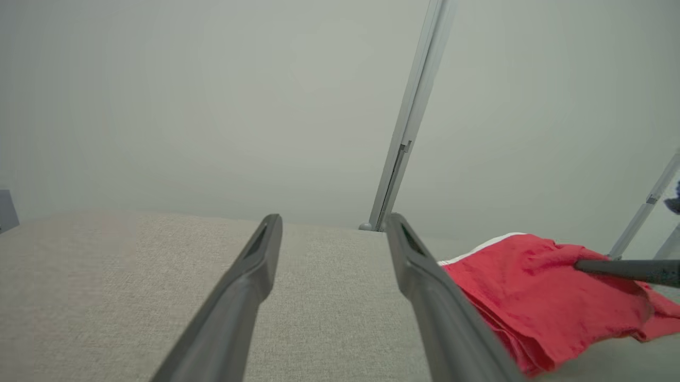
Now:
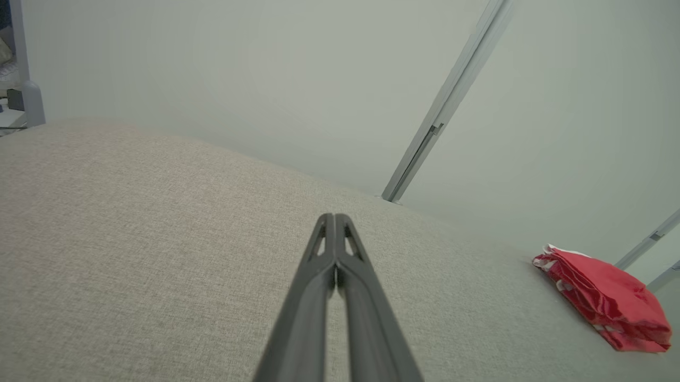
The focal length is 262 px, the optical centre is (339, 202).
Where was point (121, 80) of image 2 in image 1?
[86, 166]
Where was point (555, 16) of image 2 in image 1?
[491, 18]
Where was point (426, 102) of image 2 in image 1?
[389, 123]
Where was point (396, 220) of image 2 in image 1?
[378, 254]
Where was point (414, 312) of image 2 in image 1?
[405, 362]
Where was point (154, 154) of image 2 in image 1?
[112, 243]
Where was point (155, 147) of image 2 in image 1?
[115, 234]
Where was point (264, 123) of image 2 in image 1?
[235, 177]
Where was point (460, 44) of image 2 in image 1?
[408, 64]
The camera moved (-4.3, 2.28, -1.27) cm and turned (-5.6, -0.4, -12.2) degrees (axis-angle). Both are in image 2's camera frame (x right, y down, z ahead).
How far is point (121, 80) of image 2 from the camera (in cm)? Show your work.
Match in image 1: (86, 166)
Lens distortion: too large to triangulate
Depth ≈ 61.4 cm
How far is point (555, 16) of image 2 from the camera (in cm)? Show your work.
Match in image 1: (491, 18)
Lens distortion: too large to triangulate
Depth ≈ 60.4 cm
